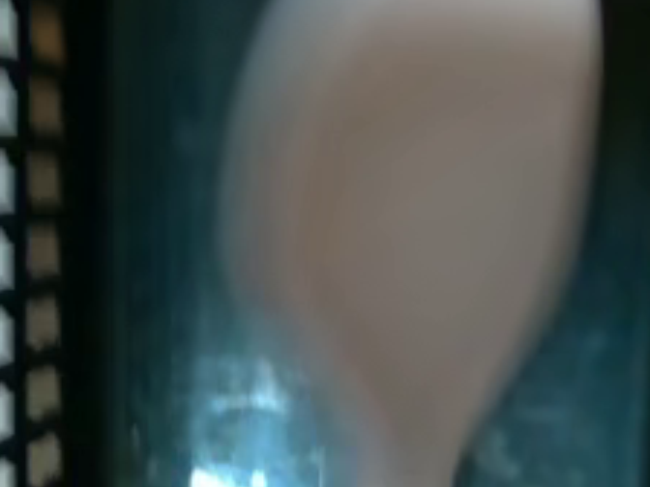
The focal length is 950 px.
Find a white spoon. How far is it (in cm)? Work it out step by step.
Location: (410, 137)
Edge pixels: (232, 264), (546, 317)
Size in the image = √((546 - 232)² + (317 - 264)²) = 318 px
Real size ≈ 5.5 cm
Depth = focal length · real size / size in the image = 950 · 5.5 / 318 = 16.4 cm
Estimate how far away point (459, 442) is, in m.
0.164
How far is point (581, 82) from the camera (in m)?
0.156
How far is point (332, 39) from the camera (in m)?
0.160
